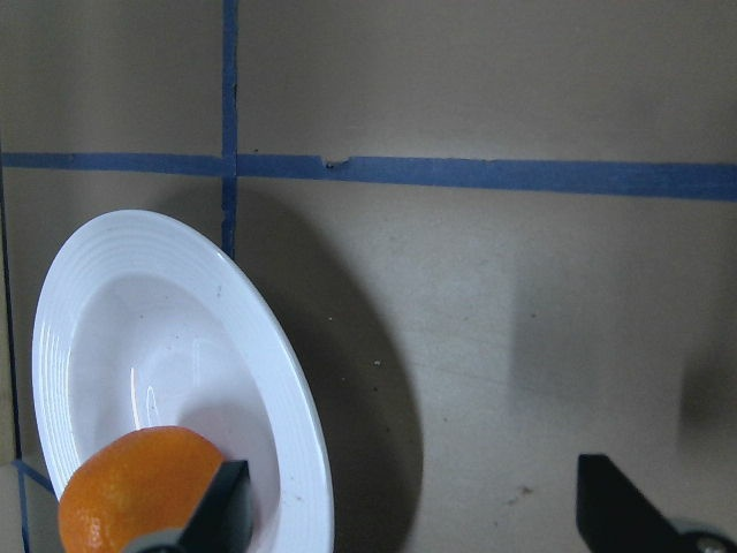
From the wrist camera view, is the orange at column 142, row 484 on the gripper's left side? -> yep
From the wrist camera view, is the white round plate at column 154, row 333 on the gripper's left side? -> yep
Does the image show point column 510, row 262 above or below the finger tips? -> above
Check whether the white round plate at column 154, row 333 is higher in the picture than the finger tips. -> yep
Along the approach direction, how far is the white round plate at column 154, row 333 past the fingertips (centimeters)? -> roughly 12.9 centimeters
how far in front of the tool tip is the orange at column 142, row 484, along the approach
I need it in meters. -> roughly 0.063 meters
